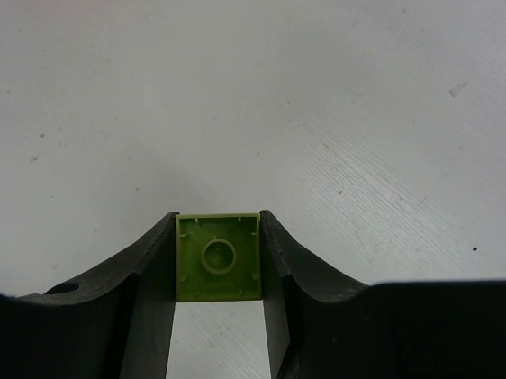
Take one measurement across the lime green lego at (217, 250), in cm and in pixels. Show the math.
True size ≈ 3.1 cm
Edge pixels: (217, 214), (219, 300)
Size in pixels = sqrt((219 - 217)^2 + (300 - 214)^2) = 86 px
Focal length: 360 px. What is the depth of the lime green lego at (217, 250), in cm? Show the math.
Depth = focal length * true size / size in pixels = 360 * 3.1 / 86 = 13.0 cm
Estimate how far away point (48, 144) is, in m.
0.39
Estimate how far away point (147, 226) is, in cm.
36.6
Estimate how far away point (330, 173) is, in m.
0.34
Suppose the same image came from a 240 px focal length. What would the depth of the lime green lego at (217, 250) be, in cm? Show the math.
Depth = focal length * true size / size in pixels = 240 * 3.1 / 86 = 8.7 cm
